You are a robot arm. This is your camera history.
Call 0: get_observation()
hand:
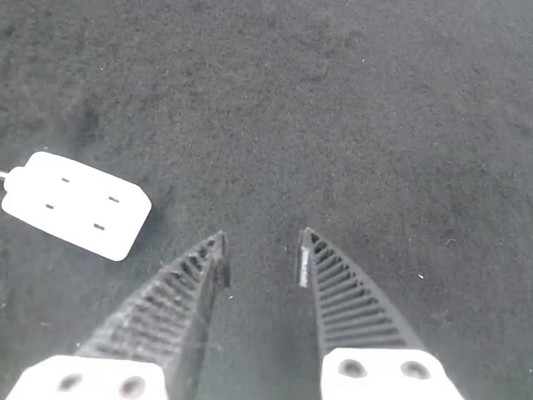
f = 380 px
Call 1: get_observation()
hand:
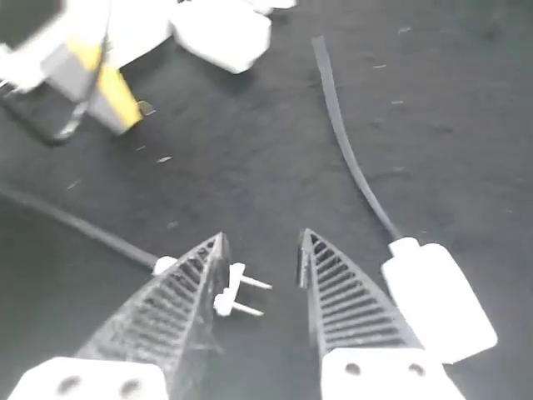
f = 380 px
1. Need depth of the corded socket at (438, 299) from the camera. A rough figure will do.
Roughly 18cm.
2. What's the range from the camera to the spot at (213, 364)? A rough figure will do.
Roughly 17cm.
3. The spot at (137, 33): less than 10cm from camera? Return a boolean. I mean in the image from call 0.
False
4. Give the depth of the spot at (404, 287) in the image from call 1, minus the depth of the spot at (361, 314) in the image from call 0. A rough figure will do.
9cm.
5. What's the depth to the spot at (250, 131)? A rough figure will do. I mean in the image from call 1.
Roughly 22cm.
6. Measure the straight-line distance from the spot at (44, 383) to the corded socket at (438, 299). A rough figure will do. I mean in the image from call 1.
Roughly 16cm.
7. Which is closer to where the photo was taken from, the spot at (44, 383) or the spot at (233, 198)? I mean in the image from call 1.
The spot at (44, 383).
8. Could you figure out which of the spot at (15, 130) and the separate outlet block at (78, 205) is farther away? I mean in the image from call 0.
The spot at (15, 130).
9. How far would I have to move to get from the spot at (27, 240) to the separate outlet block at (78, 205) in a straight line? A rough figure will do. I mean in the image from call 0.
Roughly 3cm.
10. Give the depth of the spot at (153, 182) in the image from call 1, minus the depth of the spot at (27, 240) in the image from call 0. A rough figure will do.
4cm.
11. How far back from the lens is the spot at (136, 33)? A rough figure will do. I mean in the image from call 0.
Roughly 20cm.
